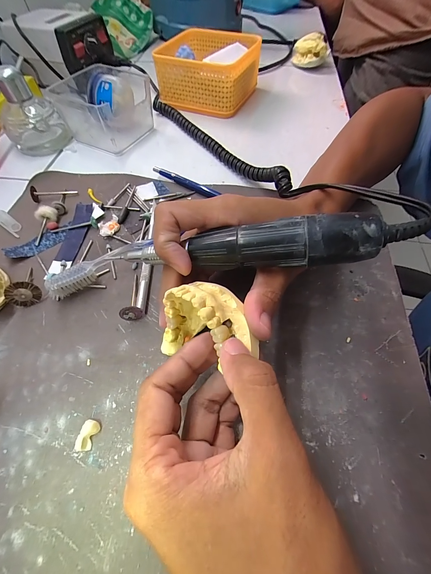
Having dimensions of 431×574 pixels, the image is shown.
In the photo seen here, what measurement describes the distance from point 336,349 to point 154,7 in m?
0.84

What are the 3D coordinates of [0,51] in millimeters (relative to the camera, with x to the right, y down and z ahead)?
(-355, -389, 414)

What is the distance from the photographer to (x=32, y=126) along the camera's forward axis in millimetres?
318

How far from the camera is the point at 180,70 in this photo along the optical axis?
35.4 centimetres

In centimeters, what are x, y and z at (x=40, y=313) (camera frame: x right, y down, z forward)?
(-14.6, 2.2, 21.0)

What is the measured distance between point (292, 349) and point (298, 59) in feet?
1.83

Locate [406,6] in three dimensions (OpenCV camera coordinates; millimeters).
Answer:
(321, -473, 422)

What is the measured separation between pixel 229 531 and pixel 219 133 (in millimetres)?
409

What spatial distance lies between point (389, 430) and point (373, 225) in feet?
0.43

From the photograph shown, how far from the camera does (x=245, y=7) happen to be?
685 millimetres

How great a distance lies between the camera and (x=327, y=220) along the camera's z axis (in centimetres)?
13.2

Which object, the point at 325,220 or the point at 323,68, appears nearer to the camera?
the point at 325,220

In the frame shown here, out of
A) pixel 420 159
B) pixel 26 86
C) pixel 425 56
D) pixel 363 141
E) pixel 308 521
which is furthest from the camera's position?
pixel 425 56

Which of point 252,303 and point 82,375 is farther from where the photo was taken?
point 82,375

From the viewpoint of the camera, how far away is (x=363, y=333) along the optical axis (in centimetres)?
19.6

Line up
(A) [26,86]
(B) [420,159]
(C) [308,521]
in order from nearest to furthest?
(C) [308,521]
(B) [420,159]
(A) [26,86]

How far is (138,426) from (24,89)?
16.01 inches

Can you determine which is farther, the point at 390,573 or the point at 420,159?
the point at 420,159

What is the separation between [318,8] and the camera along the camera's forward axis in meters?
0.72

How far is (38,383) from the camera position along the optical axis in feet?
0.59

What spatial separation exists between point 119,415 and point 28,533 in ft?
0.23

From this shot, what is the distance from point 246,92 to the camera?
0.40 meters

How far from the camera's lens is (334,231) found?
0.424 feet
